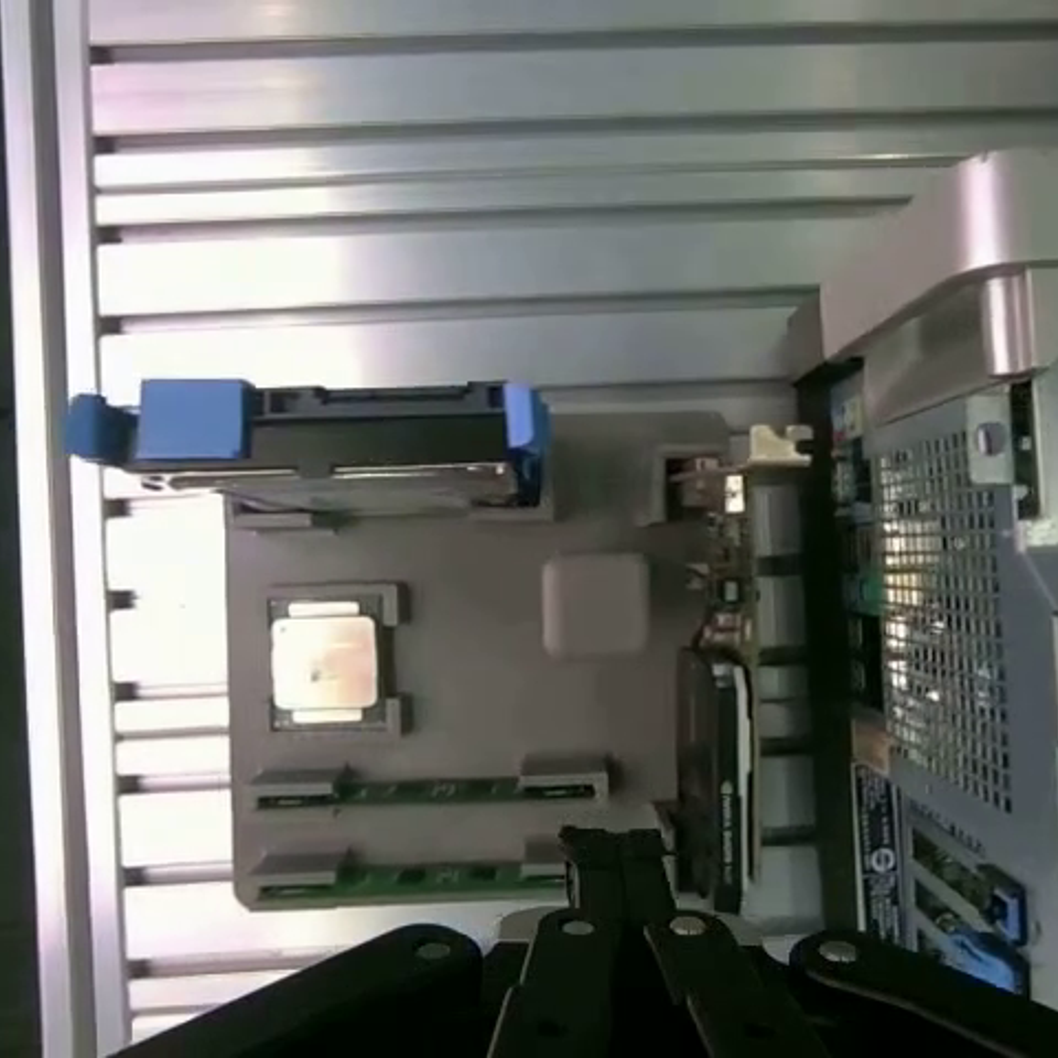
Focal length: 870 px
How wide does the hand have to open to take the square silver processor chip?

about 43 millimeters

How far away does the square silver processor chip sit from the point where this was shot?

about 356 millimeters

